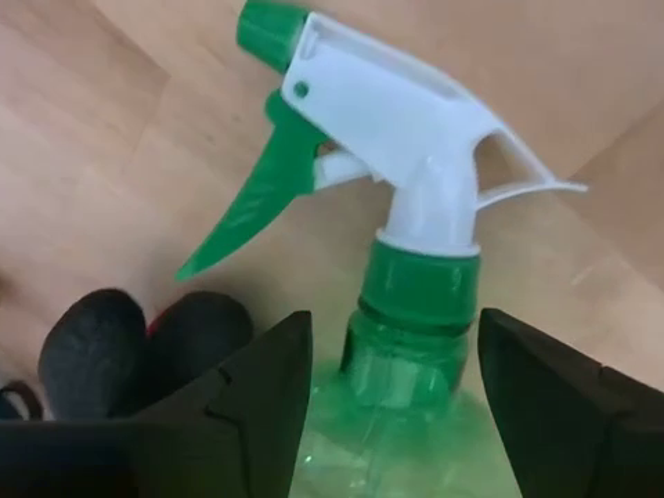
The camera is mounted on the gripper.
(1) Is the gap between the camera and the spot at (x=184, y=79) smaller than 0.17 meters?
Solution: yes
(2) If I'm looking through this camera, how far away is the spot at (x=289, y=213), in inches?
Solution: It's 5.8 inches away.
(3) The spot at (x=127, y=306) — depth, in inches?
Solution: 5.7 inches or so.
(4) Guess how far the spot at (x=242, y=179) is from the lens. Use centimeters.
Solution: Maybe 14.4 centimeters.
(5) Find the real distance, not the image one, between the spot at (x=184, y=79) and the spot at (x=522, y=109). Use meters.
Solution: About 0.094 meters, straight-line.
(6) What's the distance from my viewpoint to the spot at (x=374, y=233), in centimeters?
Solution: I'd estimate 14.3 centimeters.
